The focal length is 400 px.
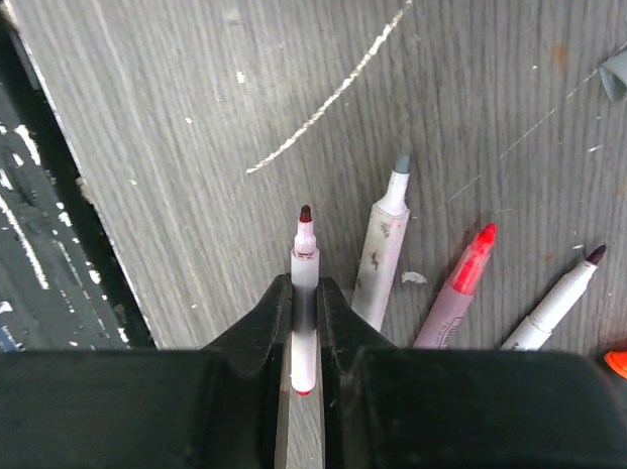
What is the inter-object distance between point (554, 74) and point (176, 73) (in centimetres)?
11.5

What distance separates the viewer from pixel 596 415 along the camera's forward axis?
3.1 centimetres

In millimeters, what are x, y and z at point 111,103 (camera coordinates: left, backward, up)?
(68, -132, 44)

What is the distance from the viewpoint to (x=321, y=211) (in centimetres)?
14.1

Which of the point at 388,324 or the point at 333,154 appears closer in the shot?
the point at 333,154

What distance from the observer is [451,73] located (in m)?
0.118

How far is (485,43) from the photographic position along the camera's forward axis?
114 millimetres

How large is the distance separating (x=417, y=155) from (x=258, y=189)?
0.181 feet

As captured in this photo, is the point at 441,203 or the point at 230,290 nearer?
the point at 441,203

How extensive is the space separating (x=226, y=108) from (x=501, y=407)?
0.120 meters

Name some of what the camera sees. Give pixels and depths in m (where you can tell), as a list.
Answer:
- grey cap (624,73)
- bare-tipped pen (304,246): 0.125 m

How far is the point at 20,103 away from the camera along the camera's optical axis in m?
0.136

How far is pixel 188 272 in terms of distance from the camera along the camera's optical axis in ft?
0.520

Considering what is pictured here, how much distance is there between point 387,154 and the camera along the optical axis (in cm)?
13.1

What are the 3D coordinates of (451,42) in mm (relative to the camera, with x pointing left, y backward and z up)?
(-40, -115, 56)

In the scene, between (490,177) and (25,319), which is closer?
(490,177)

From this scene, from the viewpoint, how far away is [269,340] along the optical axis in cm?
8.5

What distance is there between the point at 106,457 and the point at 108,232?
14.2 cm
